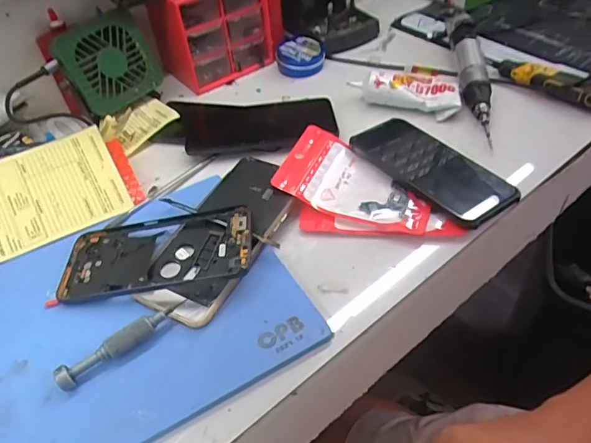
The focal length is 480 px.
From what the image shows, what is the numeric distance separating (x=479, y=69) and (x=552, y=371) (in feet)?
2.573

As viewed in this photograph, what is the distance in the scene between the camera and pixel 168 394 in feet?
1.103

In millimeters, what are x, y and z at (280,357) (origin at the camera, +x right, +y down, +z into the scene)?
(-11, 101, 353)

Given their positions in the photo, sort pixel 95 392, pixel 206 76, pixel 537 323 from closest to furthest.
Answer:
pixel 95 392 < pixel 206 76 < pixel 537 323

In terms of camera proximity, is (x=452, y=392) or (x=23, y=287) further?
(x=452, y=392)

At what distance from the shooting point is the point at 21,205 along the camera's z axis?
0.464 m

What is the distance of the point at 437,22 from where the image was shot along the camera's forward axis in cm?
70.8

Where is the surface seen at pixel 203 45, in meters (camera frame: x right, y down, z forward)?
(-0.122, -0.234, 0.633)

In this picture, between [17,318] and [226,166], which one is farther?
[226,166]

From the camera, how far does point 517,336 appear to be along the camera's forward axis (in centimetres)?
106.6

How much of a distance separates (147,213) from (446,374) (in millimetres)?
907

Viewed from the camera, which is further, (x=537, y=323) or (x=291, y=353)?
(x=537, y=323)

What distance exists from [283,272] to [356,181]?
0.440 ft

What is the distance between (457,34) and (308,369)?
1.682 ft

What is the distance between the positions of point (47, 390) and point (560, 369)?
1060mm

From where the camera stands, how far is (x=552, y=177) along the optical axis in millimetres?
469

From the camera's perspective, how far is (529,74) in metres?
0.585

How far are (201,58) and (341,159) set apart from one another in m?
0.274

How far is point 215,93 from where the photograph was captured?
0.633 m

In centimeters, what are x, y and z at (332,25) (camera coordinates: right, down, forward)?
(5.6, -29.9, 72.6)

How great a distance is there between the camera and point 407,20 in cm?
78.2

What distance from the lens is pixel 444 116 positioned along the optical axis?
54.9 cm

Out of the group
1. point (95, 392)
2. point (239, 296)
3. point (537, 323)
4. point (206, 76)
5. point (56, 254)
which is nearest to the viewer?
point (95, 392)
